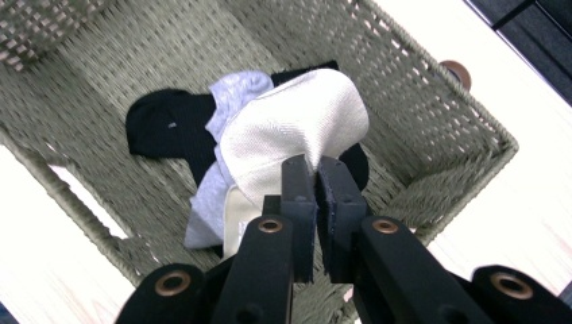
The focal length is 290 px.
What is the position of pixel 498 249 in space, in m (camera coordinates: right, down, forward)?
(0.235, 0.097, 0.321)

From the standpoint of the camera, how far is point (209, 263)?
0.298 meters

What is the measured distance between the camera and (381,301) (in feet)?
0.219

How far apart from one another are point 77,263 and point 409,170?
364 mm

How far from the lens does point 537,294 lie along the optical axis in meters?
0.054

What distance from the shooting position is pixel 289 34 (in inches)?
13.03

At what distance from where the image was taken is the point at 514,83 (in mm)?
343

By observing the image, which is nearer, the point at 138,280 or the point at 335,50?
the point at 138,280

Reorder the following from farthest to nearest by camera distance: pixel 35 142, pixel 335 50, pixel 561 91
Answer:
pixel 561 91 → pixel 335 50 → pixel 35 142

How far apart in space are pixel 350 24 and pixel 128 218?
251mm

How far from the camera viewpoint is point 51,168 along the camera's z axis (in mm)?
210

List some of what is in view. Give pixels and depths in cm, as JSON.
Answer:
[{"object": "cream sock", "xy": [297, 128], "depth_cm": 11.8}, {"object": "black sock", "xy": [162, 124], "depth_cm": 30.2}, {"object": "basket", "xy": [437, 128], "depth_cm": 26.0}, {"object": "grey sock", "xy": [236, 91], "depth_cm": 29.7}]

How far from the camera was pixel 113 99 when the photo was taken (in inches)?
12.40

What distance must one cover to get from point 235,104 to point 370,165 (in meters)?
0.157

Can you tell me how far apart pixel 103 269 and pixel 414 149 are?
1.152 ft

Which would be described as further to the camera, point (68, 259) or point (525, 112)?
point (525, 112)

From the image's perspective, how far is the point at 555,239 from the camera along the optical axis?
0.325 m

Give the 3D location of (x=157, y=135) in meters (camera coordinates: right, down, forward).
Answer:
(-0.132, -0.027, 0.300)
